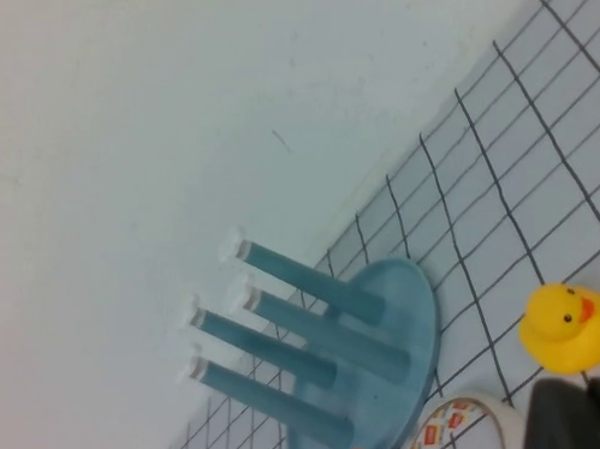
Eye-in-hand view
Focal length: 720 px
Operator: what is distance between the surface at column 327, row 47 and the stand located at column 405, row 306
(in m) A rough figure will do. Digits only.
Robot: 0.20
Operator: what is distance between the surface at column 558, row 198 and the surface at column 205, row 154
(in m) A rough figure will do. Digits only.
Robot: 0.28
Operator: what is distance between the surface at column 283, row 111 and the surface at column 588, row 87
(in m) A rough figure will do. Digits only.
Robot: 0.22
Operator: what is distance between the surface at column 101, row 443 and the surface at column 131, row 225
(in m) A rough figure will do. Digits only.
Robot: 0.27
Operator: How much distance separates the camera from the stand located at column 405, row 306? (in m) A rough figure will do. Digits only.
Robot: 0.49
